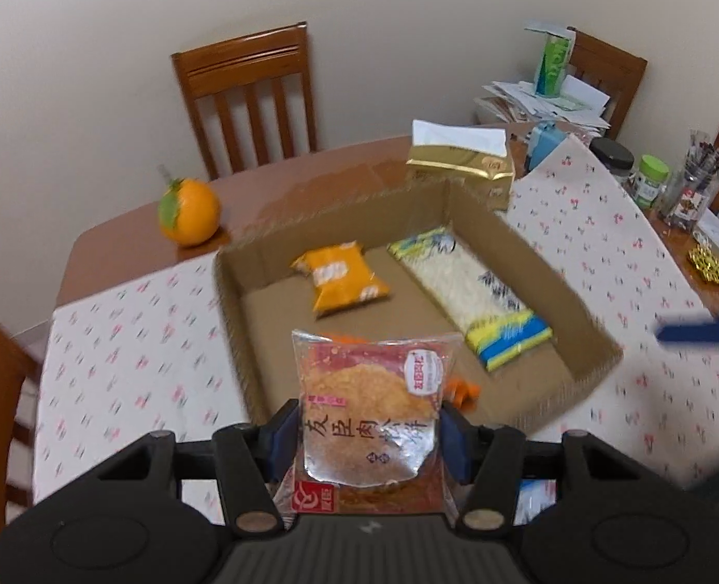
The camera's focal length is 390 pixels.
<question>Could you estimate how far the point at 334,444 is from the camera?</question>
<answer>12.8 cm from the camera.</answer>
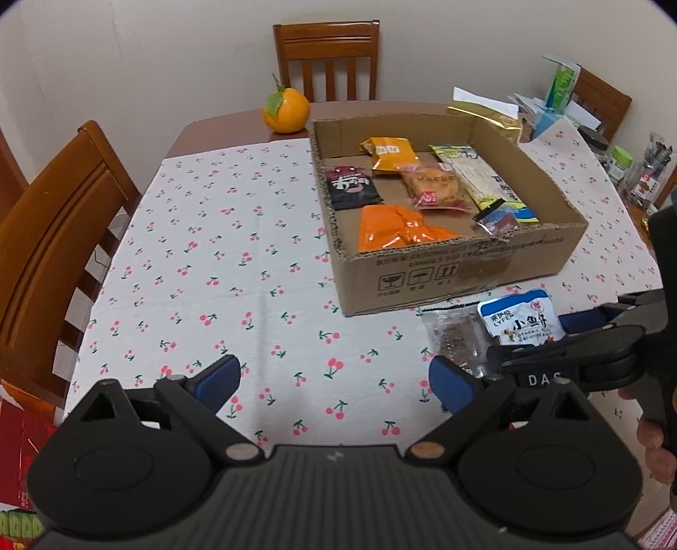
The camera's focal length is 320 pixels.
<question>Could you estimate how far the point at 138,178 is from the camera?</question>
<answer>127.1 cm from the camera.</answer>
